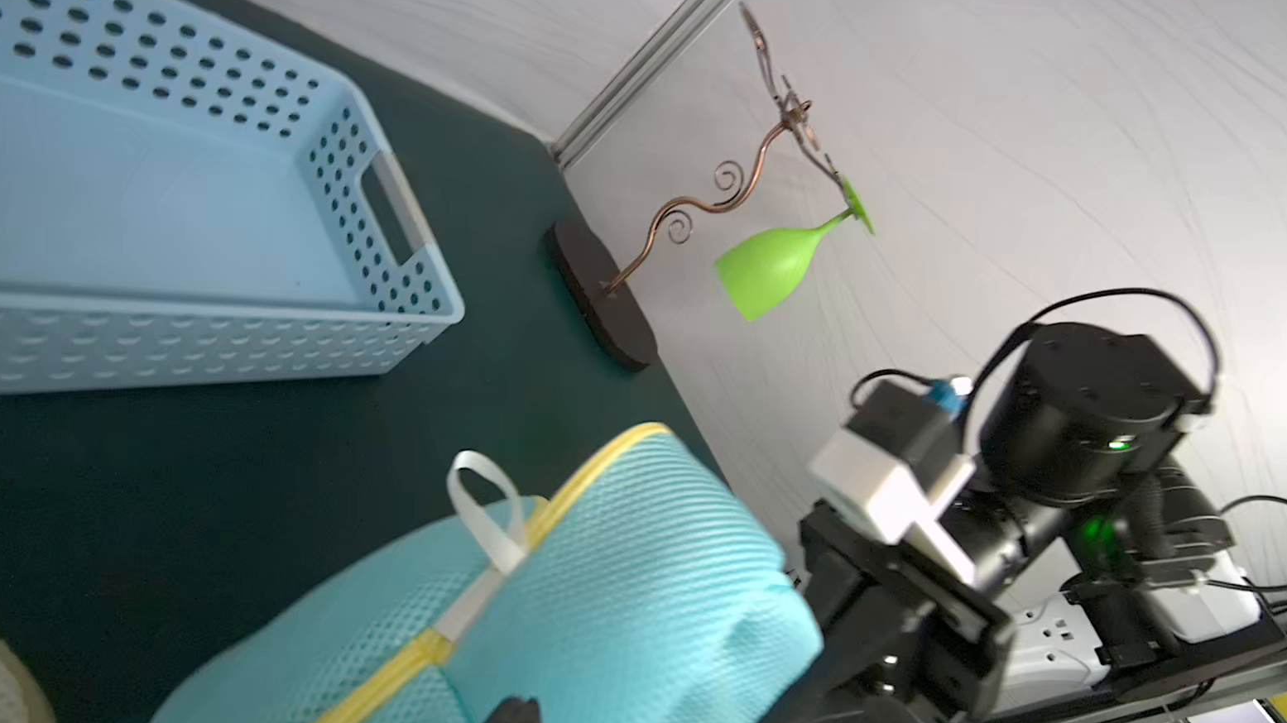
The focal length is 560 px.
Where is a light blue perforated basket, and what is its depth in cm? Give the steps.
Position in the image: (172, 223)
Edge pixels: (189, 5), (189, 383)
Size in the image = 383 - 5 = 378 px
True size ≈ 21.7 cm
Distance = focal length · true size / size in the image = 560 · 21.7 / 378 = 32.1 cm
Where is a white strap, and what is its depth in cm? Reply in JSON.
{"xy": [503, 544], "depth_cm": 18.1}
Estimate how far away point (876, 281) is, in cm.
74.7
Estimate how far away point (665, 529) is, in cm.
18.2
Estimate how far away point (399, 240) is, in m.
0.427
